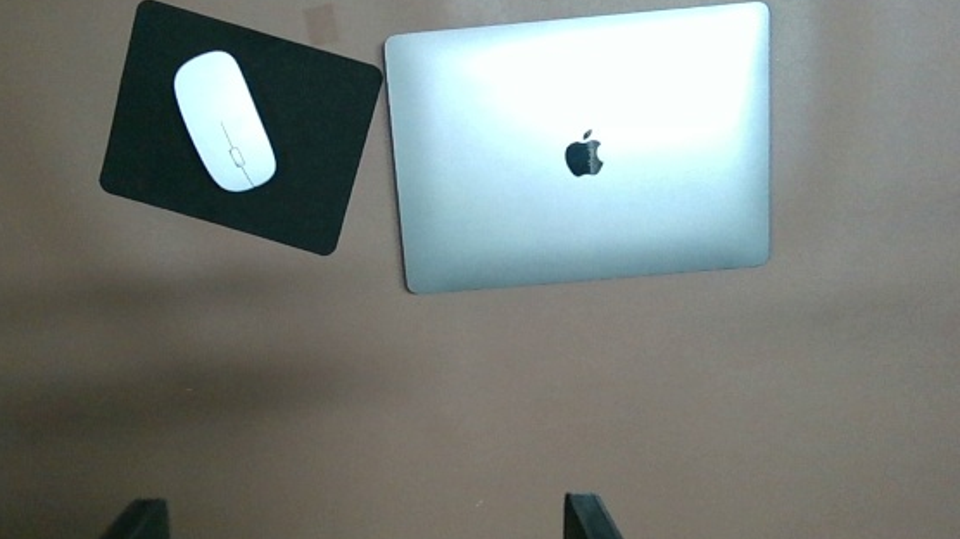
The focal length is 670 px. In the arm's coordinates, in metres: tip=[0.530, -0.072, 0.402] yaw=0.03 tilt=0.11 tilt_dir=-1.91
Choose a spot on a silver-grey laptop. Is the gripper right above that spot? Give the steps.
Silver-grey laptop: pixel (581, 147)
Where the gripper would land: (419, 241)
Error right in the image ≈ 0.131 m
Error up in the image ≈ 0.075 m
Image right, in the arm's axes = (cos(yaw), sin(yaw)) = (cos(0.03), sin(0.03)) = (1.000, 0.030)
Image up, in the arm's axes = (-sin(yaw), cos(yaw)) = (-0.030, 1.000)
Move = error right · image right + error up · image up = 0.131 · (1.000, 0.030) + 0.075 · (-0.030, 1.000) = (0.129, 0.079) m
Goal = tip + move = (0.530, -0.072) + (0.129, 0.079) = (0.659, 0.007) m
Length of the move = √(0.129² + 0.079²) = 0.151 m
Lined up (within 0.02 m)? 0.151 ≥ 0.02, so no
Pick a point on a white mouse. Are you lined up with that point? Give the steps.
White mouse: pixel (227, 121)
Where the gripper would land: (419, 241)
Error right in the image ≈ -0.151 m
Error up in the image ≈ 0.101 m
Image right, in the arm's axes = (cos(yaw), sin(yaw)) = (cos(0.03), sin(0.03)) = (1.000, 0.030)
Image up, in the arm's axes = (-sin(yaw), cos(yaw)) = (-0.030, 1.000)
Move = error right · image right + error up · image up = -0.151 · (1.000, 0.030) + 0.101 · (-0.030, 1.000) = (-0.154, 0.096) m
Goal = tip + move = (0.530, -0.072) + (-0.154, 0.096) = (0.376, 0.024) m
Length of the move = √((-0.154)² + 0.096²) = 0.181 m
Lined up (within 0.02 m)? 0.181 ≥ 0.02, so no
